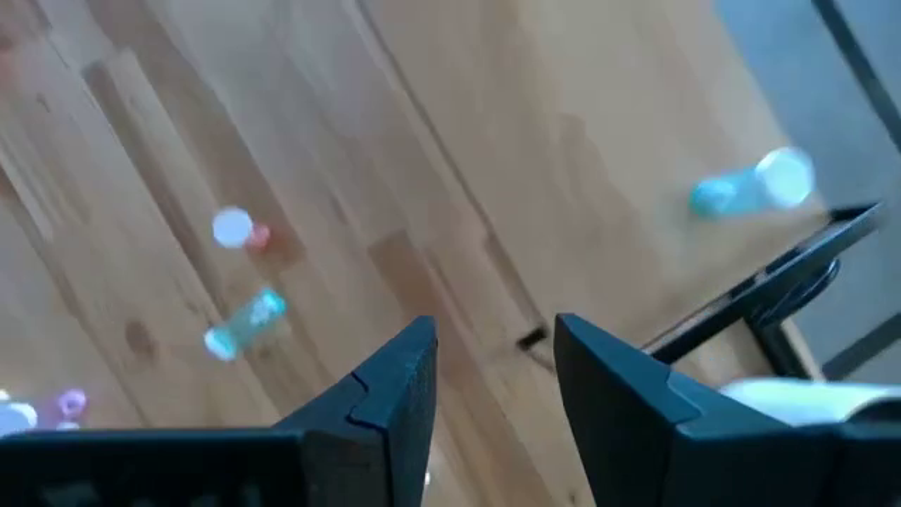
### Which way must you shift to be aligned with the white cap at (232,224): left or right?
left

### tcp to the white cap at (232,224) along the approach axis, how far
8.5 inches

